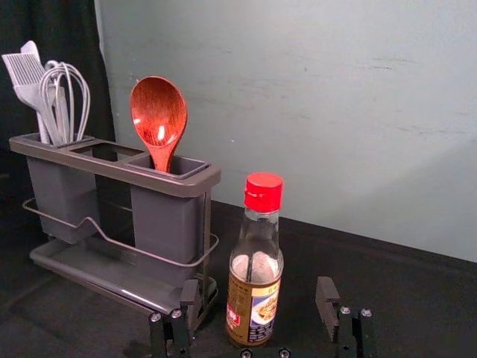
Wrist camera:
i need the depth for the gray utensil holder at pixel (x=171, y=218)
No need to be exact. about 262 mm
